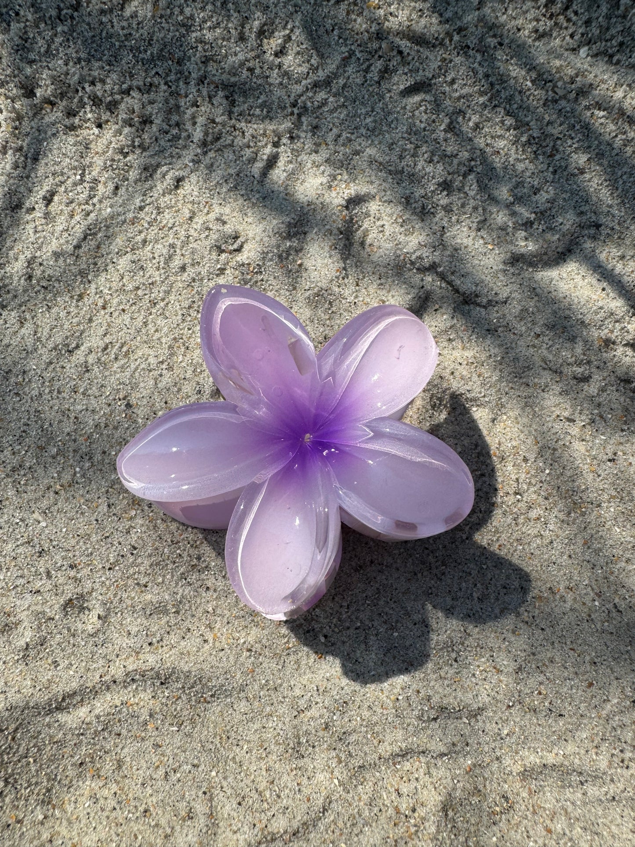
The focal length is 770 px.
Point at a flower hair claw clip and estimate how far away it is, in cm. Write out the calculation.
Location: (300, 445)
Edge pixels: (135, 494), (429, 377)
Size in pixels = √((429 - 135)² + (494 - 377)²) = 316 px
Actual size ≈ 6.9 cm
Distance = focal length × actual size / size in pixels = 770 × 6.9 / 316 = 16.8 cm
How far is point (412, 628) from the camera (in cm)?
18.9
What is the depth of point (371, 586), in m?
0.191
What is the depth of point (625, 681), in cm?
18.5
